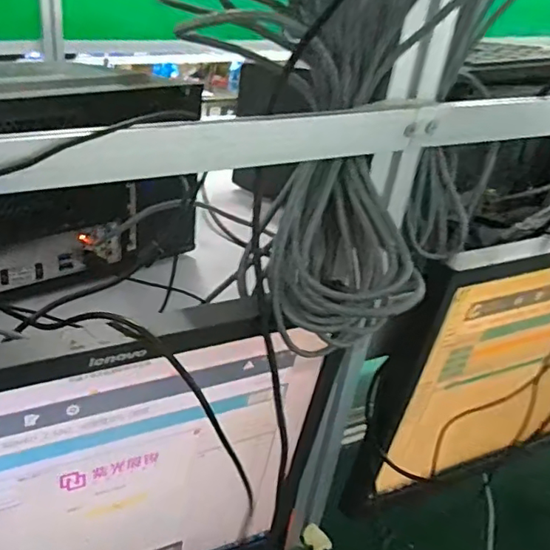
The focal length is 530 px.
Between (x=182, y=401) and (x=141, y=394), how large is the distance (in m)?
0.03

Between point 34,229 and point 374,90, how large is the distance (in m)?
0.28

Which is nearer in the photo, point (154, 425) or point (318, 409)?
point (154, 425)

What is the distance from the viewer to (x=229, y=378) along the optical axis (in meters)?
0.38

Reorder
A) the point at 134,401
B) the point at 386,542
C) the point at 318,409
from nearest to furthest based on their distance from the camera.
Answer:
the point at 134,401, the point at 318,409, the point at 386,542

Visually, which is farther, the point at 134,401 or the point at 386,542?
the point at 386,542

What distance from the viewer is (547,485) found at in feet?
4.03

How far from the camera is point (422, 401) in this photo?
0.54 metres

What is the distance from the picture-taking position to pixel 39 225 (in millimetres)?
435

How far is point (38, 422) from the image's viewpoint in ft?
0.98

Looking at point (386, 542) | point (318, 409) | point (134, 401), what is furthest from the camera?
point (386, 542)

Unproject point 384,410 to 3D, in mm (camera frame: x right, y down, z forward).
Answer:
(95, 133, 531)

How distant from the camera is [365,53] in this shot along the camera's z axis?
36.5cm

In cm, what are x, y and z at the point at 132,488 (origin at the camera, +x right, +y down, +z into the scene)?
(-11.0, 16.6, 37.9)

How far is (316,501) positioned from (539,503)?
88.1cm

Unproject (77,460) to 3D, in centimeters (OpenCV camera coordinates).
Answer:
(-13.6, 13.0, 33.4)

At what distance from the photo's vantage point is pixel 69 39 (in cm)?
109.4

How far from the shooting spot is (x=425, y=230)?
0.46 m

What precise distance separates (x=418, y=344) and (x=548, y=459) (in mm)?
913

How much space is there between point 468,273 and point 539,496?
975 mm

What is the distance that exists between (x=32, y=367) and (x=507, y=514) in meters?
1.24

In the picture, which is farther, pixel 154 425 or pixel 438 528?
pixel 438 528

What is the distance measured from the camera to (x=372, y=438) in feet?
1.78
